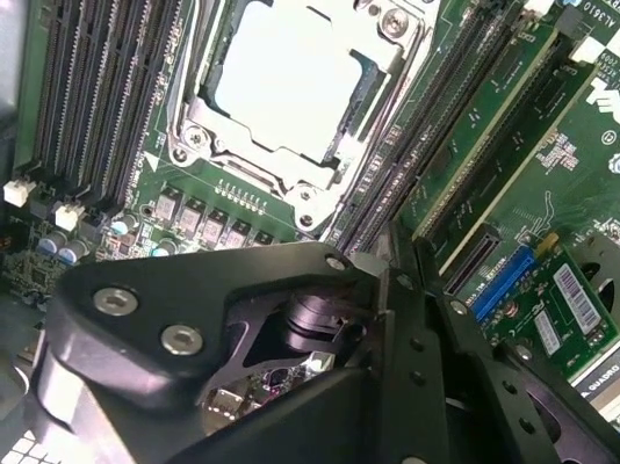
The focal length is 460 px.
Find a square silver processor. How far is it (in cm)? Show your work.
Location: (310, 81)
Endpoints: (207, 30), (384, 123)
Size in the image = √((384 − 207)² + (123 − 30)²) = 200 px
Real size ≈ 6.8 cm
Distance from the camera = focal length × real size / size in the image = 460 × 6.8 / 200 = 15.6 cm
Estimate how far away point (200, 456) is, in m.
0.060
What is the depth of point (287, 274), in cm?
10.2
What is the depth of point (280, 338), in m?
0.112
